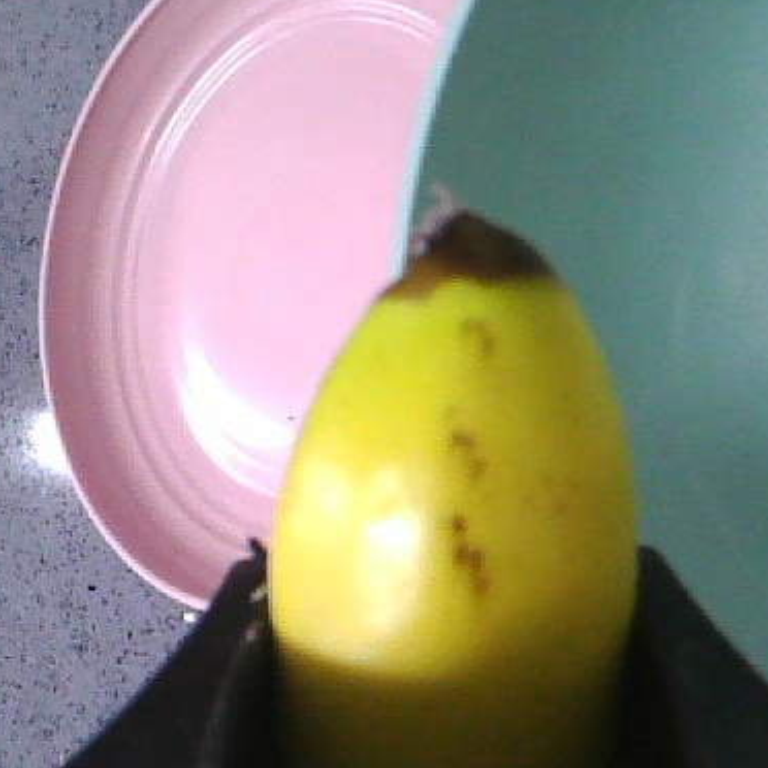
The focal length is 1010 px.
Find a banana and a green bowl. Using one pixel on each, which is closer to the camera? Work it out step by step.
Banana: at (455, 546), depth ~ 8.3 cm
Green bowl: at (762, 104), depth ~ 19.4 cm
Compare the depths: 8.3 < 19.4
Closer to the camera: banana
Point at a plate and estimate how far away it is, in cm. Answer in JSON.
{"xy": [226, 232], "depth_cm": 33.4}
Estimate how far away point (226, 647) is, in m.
0.091
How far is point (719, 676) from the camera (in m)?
0.082
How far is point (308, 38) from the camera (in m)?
0.308
